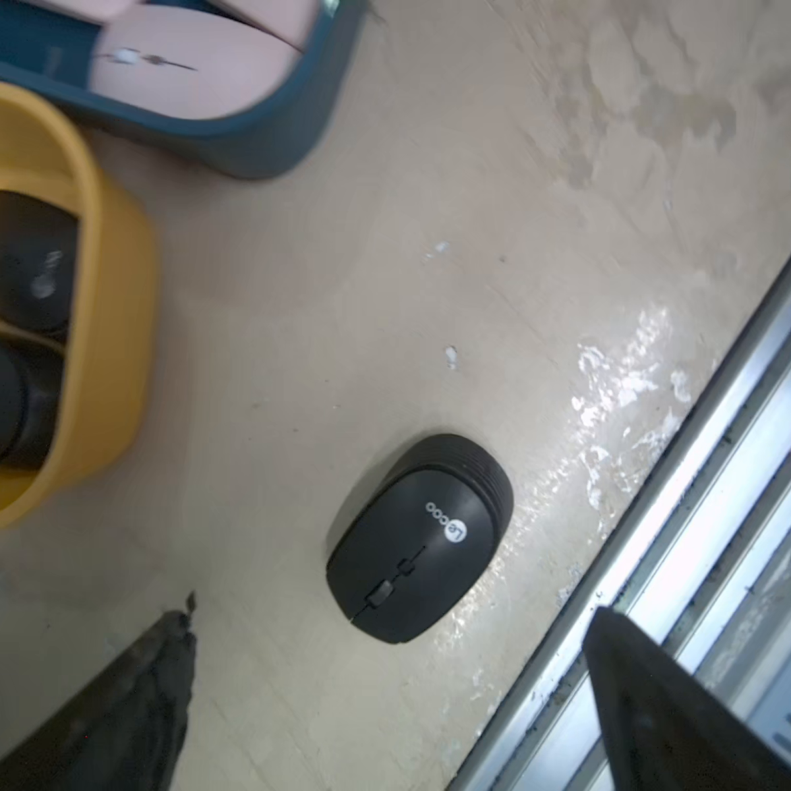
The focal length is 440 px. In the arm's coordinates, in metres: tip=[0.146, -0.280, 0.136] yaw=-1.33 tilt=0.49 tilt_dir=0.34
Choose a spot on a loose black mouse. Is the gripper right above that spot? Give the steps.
Loose black mouse: at (421, 542)
Where the gripper would land: (415, 512)
Gap right in the picture ≈ 0.002 m
Gap up in the picture ≈ -0.013 m
Picture right, in the arm's axes = (cos(yaw), sin(yaw)) = (cos(-1.33), sin(-1.33)) = (0.238, -0.971)
Picture up, in the arm's axes = (-sin(yaw), cos(yaw)) = (0.971, 0.238)
Move = gap right × picture right + gap up × picture up = 0.002 × (0.238, -0.971) + (-0.013) × (0.971, 0.238) = (-0.012, -0.005) m
Goal = tip + move = (0.146, -0.280) + (-0.012, -0.005) = (0.134, -0.285) m
Length of the move = √((-0.012)² + (-0.005)²) = 0.013 m
Lined up (within 0.02 m)? 0.013 < 0.02, so yes
